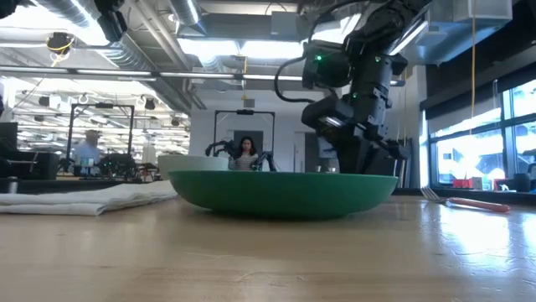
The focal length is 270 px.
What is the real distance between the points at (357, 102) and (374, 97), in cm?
2.5
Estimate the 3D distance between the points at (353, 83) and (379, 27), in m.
0.083
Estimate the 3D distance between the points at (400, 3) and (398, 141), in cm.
20.0
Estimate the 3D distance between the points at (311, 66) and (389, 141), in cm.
16.5
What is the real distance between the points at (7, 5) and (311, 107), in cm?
43.6
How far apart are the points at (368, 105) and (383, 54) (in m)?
0.083
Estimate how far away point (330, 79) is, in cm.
41.7
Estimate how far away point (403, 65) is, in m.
0.408
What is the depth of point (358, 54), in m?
0.417
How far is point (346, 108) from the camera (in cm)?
34.6
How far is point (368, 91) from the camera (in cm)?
38.4
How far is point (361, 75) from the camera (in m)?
0.400
